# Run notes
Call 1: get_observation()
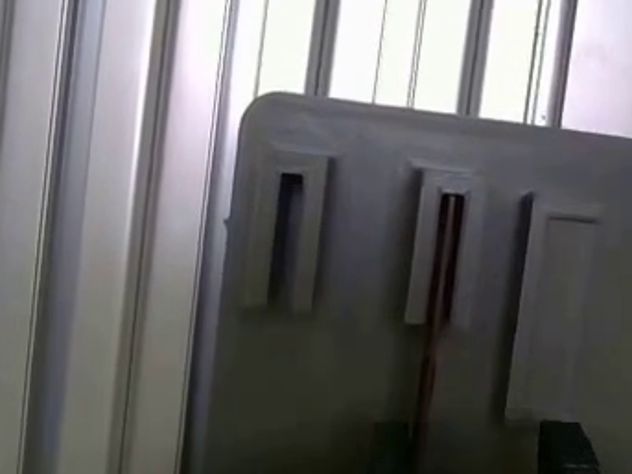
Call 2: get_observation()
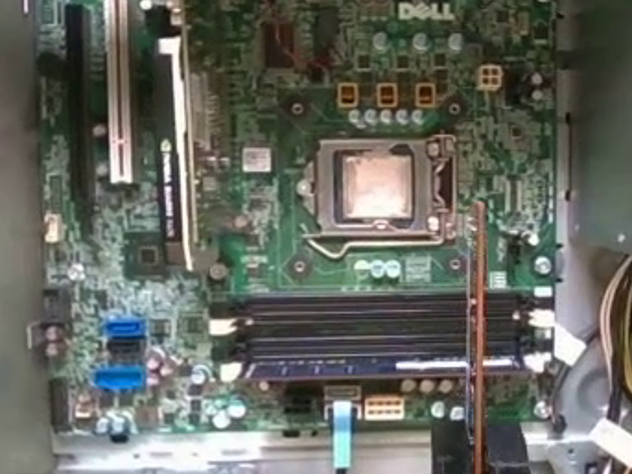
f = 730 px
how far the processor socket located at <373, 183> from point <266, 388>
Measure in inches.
approx 4.3 inches

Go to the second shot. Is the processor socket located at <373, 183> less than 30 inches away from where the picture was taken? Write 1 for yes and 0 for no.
1

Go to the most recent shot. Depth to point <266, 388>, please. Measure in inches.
The depth is 13.8 inches.

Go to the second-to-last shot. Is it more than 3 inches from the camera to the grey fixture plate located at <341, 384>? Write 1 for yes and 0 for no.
1

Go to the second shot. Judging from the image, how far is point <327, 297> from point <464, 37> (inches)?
It's about 5.5 inches.

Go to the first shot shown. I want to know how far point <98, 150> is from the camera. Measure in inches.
Roughly 7.5 inches.

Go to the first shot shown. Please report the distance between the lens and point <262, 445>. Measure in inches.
Roughly 7.4 inches from the viewpoint.

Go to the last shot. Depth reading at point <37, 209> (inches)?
Close to 14.2 inches.

